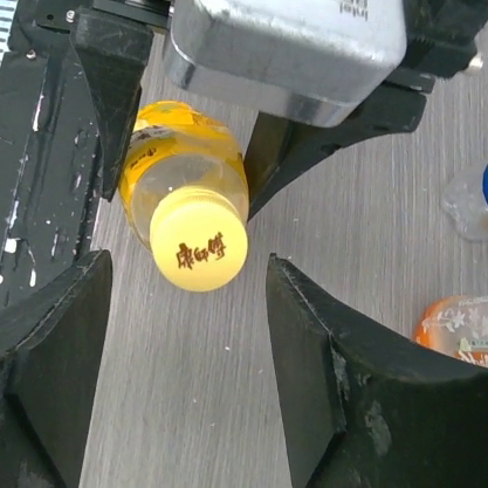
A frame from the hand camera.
Q: Subtracting the camera distance of the yellow-orange juice bottle near (191,143) from that of the orange-drink bottle near (480,329), is the result negative or positive?
A: positive
Q: Which of the two gets the larger horizontal pixel coordinate, the yellow cap near (198,236) or the orange-drink bottle near (480,329)?
A: the orange-drink bottle
Q: Sweeping a sheet leftward across the whole view, which ends up covered first: the orange-drink bottle near (480,329) or the yellow cap near (198,236)?
A: the orange-drink bottle
Q: Would a student be correct in claiming the camera is closer to the yellow cap near (198,236) than to the orange-drink bottle near (480,329)?
A: yes
